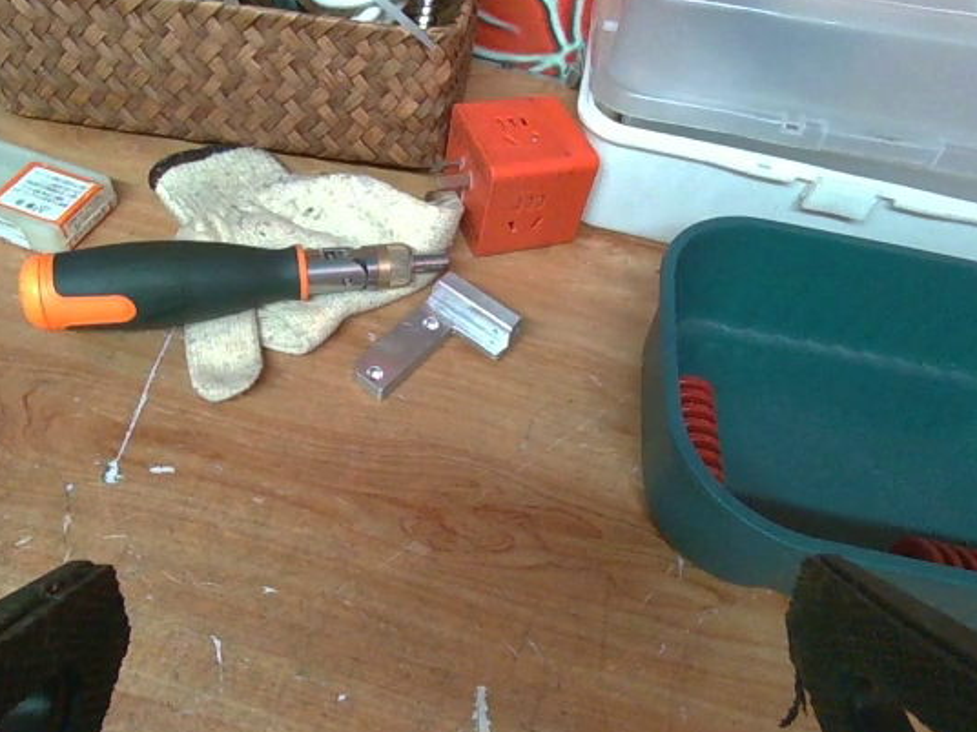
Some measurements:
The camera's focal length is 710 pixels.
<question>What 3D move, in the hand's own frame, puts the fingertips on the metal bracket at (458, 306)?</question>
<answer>left: 0.001 meters, then down: 0.062 meters, then forward: 0.240 meters</answer>
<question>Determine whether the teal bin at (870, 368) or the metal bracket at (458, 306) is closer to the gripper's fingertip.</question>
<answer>the metal bracket</answer>
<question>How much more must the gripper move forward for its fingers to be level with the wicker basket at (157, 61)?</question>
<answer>0.317 meters</answer>
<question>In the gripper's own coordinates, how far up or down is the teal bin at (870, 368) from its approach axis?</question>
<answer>down: 0.100 meters</answer>
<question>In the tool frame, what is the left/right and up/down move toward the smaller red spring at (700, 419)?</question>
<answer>right: 0.101 meters, then down: 0.089 meters</answer>
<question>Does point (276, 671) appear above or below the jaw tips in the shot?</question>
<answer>below</answer>
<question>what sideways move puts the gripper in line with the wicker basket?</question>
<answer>left: 0.158 meters</answer>
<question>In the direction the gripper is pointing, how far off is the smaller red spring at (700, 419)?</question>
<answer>0.184 meters</answer>
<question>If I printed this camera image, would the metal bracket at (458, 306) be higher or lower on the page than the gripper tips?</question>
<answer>higher</answer>
